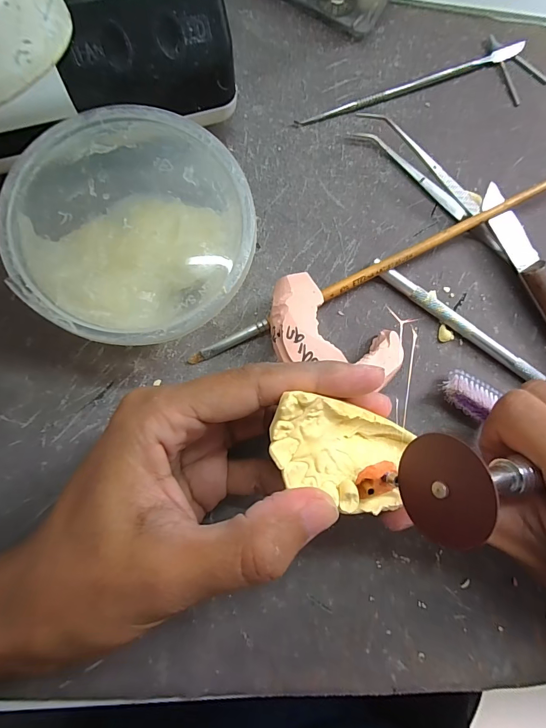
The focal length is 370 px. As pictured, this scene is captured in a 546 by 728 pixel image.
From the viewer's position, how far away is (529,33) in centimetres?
23.4

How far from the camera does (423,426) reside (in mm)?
203

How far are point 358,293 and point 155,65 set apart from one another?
5.55 inches

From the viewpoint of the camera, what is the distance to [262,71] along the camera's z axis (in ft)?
0.71

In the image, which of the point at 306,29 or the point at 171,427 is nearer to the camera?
the point at 171,427

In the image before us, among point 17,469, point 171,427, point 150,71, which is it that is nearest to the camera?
point 171,427

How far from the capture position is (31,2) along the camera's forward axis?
3.26 inches

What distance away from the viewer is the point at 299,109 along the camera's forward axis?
215 mm

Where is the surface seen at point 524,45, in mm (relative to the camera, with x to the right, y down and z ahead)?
(160, -203, 229)

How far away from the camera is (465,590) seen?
0.638ft

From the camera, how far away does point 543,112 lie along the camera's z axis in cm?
23.1

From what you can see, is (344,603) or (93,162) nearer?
(93,162)

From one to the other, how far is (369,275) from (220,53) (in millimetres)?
121

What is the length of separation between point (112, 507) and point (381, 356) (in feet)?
0.42

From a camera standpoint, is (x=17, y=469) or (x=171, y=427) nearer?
(x=171, y=427)

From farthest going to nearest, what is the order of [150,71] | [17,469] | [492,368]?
1. [492,368]
2. [17,469]
3. [150,71]

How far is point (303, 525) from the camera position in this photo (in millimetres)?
113

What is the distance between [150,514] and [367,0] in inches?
11.52

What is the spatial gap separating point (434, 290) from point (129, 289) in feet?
0.53

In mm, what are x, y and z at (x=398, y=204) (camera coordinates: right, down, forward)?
(74, -94, 215)

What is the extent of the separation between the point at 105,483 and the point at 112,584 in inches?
1.15

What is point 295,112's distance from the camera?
0.21 m

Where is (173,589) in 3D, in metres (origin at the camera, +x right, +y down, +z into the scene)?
(-0.029, 0.065, 0.108)
